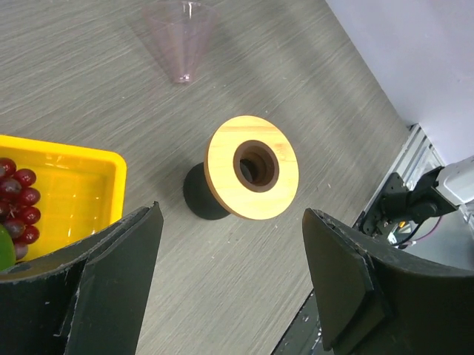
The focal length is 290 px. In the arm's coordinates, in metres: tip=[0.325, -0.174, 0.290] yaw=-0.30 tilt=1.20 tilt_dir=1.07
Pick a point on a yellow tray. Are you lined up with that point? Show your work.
Yellow tray: pixel (79, 184)
Going straight down, the gripper lands at: (138, 243)
Offset right in the image ≈ -0.078 m
Offset up in the image ≈ 0.070 m
Image right, in the arm's axes = (cos(yaw), sin(yaw)) = (cos(-0.30), sin(-0.30)) = (0.955, -0.296)
Image up, in the arm's axes = (-sin(yaw), cos(yaw)) = (0.296, 0.955)
Move = offset right * image right + offset up * image up = -0.078 * (0.955, -0.296) + 0.070 * (0.296, 0.955) = (-0.054, 0.090) m
New position = tip + move = (0.325, -0.174) + (-0.054, 0.090) = (0.271, -0.084) m
Distance to move = sqrt((-0.054)^2 + 0.090^2) = 0.105 m
Lined up (within 0.02 m)? 0.105 >= 0.02, so no
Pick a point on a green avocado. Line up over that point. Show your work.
Green avocado: pixel (7, 249)
Going straight down, the gripper lands at: (138, 243)
Offset right in the image ≈ -0.126 m
Offset up in the image ≈ -0.013 m
Image right, in the arm's axes = (cos(yaw), sin(yaw)) = (cos(-0.30), sin(-0.30)) = (0.955, -0.296)
Image up, in the arm's axes = (-sin(yaw), cos(yaw)) = (0.296, 0.955)
Move = offset right * image right + offset up * image up = -0.126 * (0.955, -0.296) + (-0.013) * (0.296, 0.955) = (-0.124, 0.025) m
New position = tip + move = (0.325, -0.174) + (-0.124, 0.025) = (0.201, -0.149) m
Distance to move = sqrt((-0.124)^2 + 0.025^2) = 0.126 m
Lined up before moving (within 0.02 m)? 0.126 >= 0.02, so no
